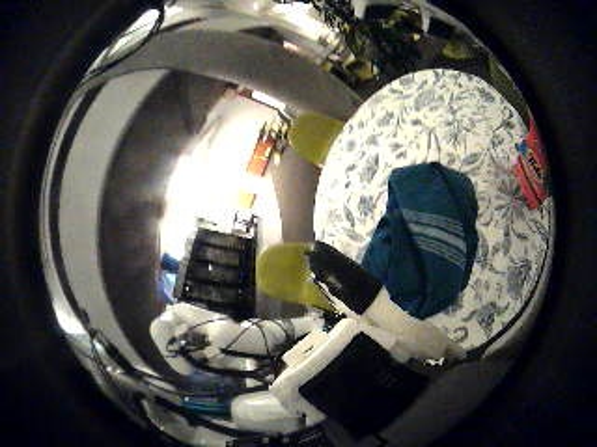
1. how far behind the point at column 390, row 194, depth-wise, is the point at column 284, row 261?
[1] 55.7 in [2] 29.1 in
2
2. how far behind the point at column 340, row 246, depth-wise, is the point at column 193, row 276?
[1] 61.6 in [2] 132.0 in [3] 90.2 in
3
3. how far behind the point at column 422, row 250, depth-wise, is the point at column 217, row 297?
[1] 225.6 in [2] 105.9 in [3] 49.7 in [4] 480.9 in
2
